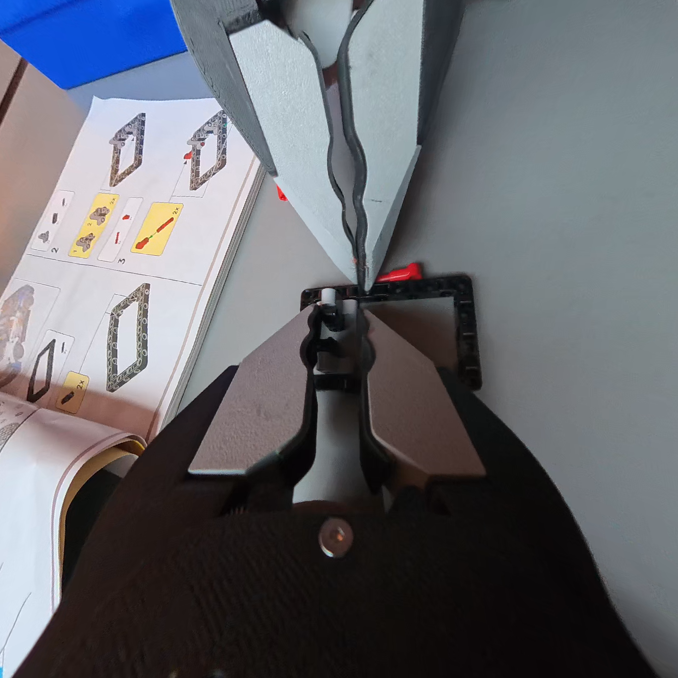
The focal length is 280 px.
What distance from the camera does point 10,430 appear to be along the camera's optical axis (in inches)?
5.65

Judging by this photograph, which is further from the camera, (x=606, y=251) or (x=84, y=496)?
(x=84, y=496)

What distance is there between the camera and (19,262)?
9.15 inches

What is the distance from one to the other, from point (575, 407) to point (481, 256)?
0.081 meters

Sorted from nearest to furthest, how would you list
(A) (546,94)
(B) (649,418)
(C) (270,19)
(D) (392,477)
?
(D) (392,477) → (C) (270,19) → (B) (649,418) → (A) (546,94)

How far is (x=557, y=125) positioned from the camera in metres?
0.154

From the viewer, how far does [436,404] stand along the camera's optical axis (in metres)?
0.081

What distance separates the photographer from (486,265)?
0.475 ft

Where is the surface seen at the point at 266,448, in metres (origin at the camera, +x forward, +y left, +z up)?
(0.069, 0.018, -0.027)

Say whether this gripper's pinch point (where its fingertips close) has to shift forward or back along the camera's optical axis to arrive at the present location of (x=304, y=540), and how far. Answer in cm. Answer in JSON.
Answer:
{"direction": "back", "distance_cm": 10.3}

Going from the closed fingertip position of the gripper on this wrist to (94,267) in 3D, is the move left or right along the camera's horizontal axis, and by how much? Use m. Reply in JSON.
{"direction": "left", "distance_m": 0.179}

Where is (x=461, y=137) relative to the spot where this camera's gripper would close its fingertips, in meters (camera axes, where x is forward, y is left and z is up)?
(0.014, -0.072, 0.103)

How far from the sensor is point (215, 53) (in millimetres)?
91

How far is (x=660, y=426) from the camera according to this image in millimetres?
112

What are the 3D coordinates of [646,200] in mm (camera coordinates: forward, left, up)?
(134, -145, 65)

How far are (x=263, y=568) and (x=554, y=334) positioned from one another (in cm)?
14.4

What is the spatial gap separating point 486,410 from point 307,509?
10.1cm

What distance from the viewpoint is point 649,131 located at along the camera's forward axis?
141 mm

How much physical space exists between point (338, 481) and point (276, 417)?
0.254ft

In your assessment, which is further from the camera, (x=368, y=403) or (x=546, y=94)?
(x=546, y=94)

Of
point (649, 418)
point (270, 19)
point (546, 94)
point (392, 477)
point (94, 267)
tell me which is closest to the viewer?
point (392, 477)

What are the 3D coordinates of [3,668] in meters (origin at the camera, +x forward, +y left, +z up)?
(0.131, 0.155, -0.152)

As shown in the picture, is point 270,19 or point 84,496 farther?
point 84,496

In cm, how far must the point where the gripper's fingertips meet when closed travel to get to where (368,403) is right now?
7.9

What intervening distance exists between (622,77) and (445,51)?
135 mm

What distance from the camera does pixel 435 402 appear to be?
82 mm

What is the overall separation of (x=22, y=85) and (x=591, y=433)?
60.2cm
